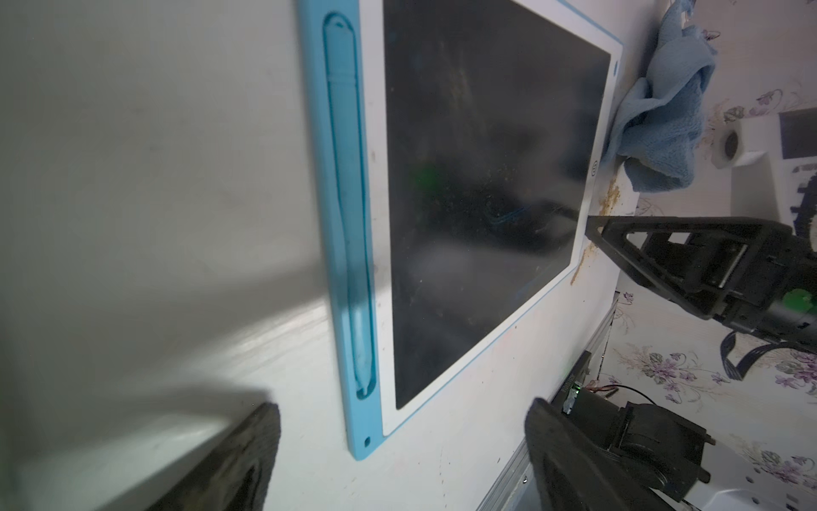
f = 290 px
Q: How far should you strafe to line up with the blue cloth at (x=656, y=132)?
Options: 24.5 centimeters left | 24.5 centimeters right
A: 24.5 centimeters right
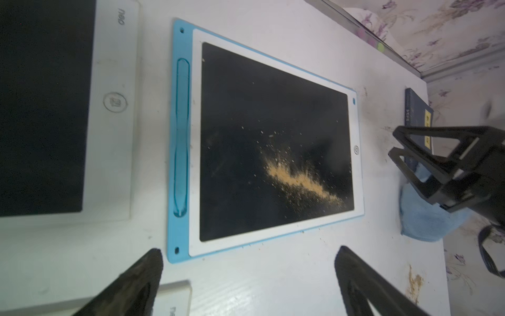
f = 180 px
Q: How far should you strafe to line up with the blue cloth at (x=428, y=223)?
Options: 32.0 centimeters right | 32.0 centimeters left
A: 32.0 centimeters right
